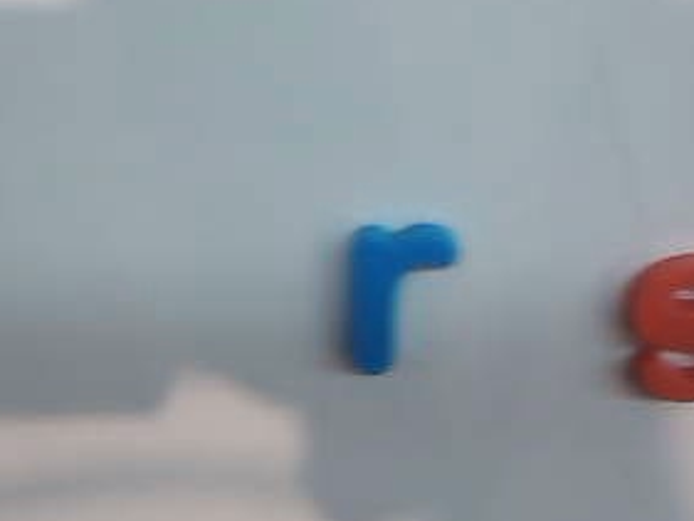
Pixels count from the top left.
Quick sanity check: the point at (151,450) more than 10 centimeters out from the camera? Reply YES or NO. YES
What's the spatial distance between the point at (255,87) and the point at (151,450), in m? Approximately 0.063 meters
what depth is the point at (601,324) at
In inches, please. Approximately 7.1 inches
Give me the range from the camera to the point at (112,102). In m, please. Approximately 0.166 meters
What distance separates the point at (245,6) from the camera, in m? Approximately 0.162 meters
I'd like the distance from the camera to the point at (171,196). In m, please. Approximately 0.171 meters
